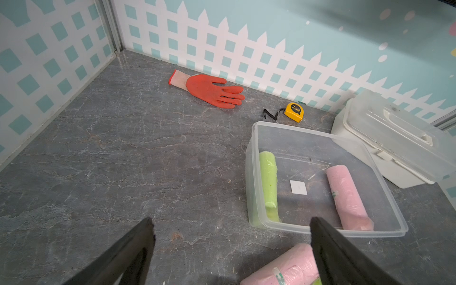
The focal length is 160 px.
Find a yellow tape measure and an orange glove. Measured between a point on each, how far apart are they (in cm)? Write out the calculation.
Yellow tape measure: at (293, 112), depth ≈ 50.7 cm
Orange glove: at (224, 97), depth ≈ 48.6 cm
Offset across the image ≈ 22.4 cm
Depth offset = 50.7 - 48.6 = 2.1 cm
Straight-line distance = √(offset across the image² + depth offset²) = √(22.4² + 2.1²) = 22.5 cm
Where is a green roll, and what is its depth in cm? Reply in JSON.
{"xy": [268, 166], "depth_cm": 33.9}
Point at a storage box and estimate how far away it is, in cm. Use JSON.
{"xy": [306, 150], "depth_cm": 43.0}
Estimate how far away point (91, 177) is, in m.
0.29
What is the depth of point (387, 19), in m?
0.42
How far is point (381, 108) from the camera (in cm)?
44.6
